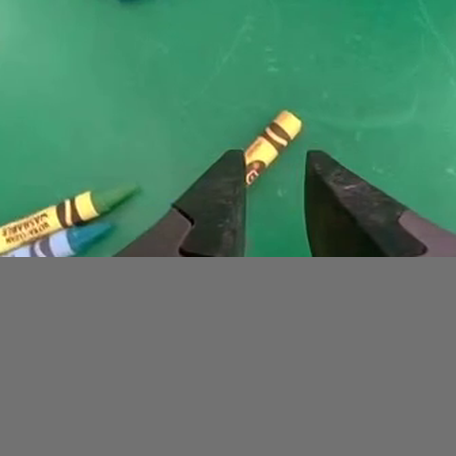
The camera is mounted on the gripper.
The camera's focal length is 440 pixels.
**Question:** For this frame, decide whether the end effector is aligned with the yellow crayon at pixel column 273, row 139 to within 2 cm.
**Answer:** yes

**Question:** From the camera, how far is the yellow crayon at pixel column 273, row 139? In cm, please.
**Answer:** 14.3 cm

